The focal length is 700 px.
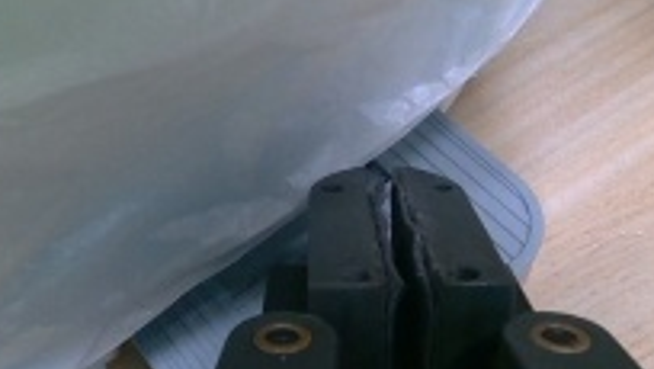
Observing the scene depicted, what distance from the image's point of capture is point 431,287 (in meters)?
0.074

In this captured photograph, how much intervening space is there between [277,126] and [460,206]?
25 millimetres

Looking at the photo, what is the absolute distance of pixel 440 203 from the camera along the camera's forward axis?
0.090m

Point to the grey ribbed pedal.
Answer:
(485,190)

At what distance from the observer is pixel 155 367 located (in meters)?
0.093

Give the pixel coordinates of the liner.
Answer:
(43, 56)

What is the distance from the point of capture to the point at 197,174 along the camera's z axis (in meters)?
0.082

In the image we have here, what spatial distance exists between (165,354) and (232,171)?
0.091 feet

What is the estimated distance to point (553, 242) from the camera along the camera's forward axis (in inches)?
4.96

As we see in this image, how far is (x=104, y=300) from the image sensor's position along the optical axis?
0.283 ft

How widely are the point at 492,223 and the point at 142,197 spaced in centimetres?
6.2

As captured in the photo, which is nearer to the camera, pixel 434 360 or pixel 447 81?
pixel 434 360

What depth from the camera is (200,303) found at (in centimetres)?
10.0

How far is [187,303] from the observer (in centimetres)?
10.0

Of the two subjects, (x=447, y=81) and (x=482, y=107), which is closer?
(x=447, y=81)

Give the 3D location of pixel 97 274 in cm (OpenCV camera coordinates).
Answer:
(-2.7, 1.1, 8.3)

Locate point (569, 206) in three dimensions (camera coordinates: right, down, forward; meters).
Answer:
(0.045, 0.004, 0.130)

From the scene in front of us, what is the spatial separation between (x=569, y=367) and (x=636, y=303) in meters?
0.064
